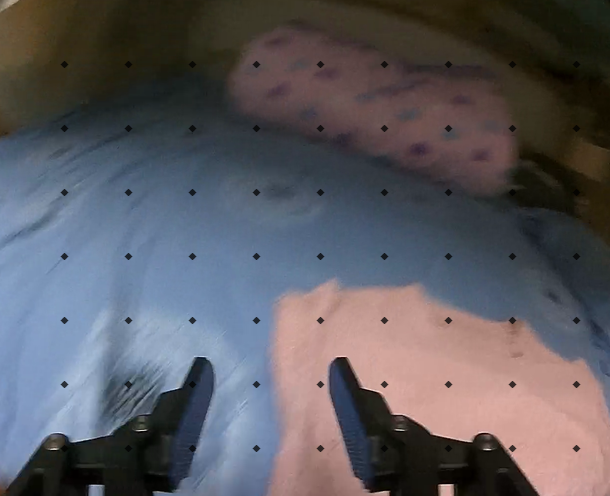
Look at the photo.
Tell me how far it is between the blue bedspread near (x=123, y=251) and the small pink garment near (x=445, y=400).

14.5 inches

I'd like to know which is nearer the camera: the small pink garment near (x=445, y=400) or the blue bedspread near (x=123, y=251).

the small pink garment

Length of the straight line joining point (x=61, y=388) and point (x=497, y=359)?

16.9 inches

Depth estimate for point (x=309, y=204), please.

19.7 inches

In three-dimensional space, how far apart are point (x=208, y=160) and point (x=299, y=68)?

16.7 inches

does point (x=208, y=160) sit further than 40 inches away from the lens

no

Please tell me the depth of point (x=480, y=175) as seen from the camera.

29.9 inches

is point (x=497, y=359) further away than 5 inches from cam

yes

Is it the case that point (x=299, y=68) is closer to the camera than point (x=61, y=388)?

no

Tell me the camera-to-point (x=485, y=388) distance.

9.8 inches

